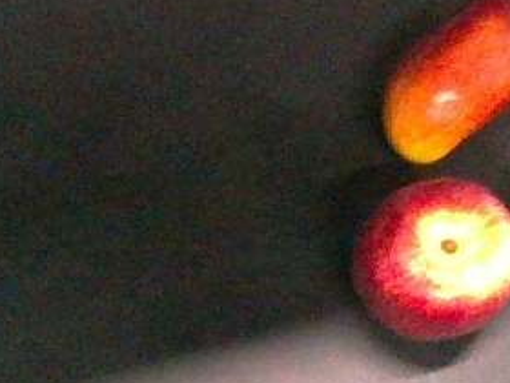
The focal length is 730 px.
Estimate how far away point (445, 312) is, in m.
0.333
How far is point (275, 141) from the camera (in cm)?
42.8
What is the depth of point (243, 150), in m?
0.429
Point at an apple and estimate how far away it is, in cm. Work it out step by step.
Pixel: (441, 252)
Edges: (377, 320), (499, 198)
Apparent size = √((499 − 377)² + (320 − 198)²) = 173 px
Actual size ≈ 8.0 cm
Depth = focal length × actual size / apparent size = 730 × 8.0 / 173 = 33.8 cm
